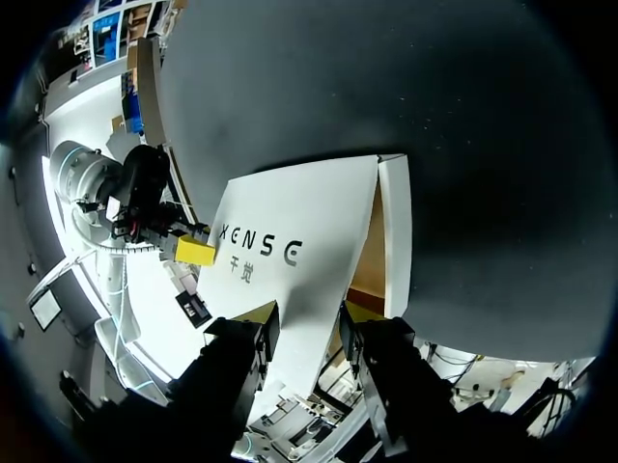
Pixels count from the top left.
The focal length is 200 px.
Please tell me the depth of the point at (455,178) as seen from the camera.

The depth is 10.4 centimetres.

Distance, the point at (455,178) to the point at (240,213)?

It's about 19.9 centimetres.

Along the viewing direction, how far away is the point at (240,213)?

That's 20.9 centimetres.

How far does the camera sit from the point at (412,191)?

13.0 centimetres or so.

